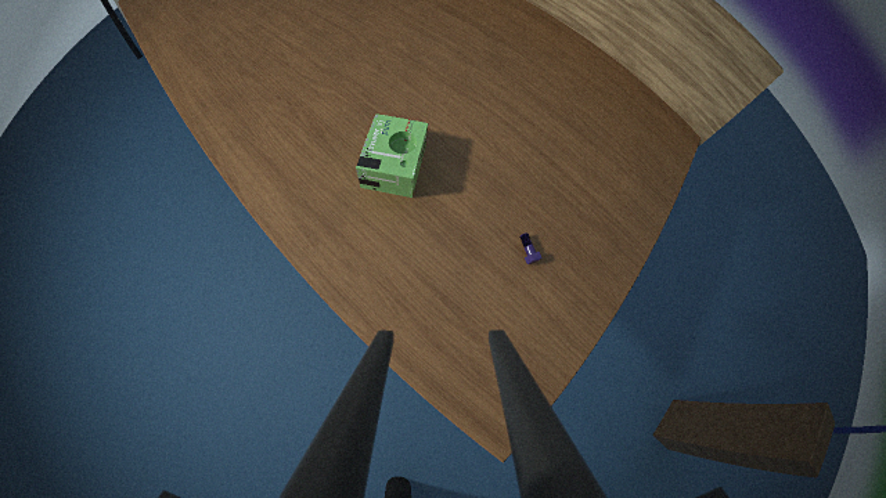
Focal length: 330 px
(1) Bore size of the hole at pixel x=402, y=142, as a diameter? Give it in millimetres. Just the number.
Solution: 33
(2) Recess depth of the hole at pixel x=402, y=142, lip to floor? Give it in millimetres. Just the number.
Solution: 16
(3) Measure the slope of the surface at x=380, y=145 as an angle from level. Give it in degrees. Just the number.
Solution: 0
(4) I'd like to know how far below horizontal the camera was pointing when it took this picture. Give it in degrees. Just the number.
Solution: 71
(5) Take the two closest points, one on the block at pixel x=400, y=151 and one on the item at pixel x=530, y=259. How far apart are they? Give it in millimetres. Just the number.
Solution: 137
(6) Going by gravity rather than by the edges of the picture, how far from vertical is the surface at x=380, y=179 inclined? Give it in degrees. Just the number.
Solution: 1
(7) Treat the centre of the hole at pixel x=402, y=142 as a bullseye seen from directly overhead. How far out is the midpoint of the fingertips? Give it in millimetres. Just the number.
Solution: 224
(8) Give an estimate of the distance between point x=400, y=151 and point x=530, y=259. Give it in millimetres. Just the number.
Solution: 199
